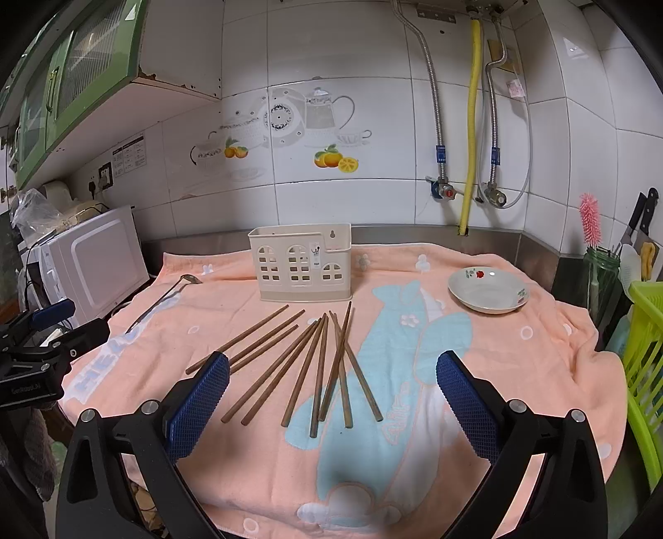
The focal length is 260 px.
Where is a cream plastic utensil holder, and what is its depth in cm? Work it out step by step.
Location: (302, 263)
Edge pixels: (254, 265), (350, 261)
Span in the image = sqrt((350 - 254)^2 + (265 - 261)^2) = 96 px
Actual span: about 19.0 cm
Distance from the camera = focal length * actual span / span in the image = 260 * 19.0 / 96 = 51.5 cm
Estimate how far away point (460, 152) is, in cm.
48.4
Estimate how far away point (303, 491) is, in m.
0.188
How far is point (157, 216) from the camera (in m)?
0.629
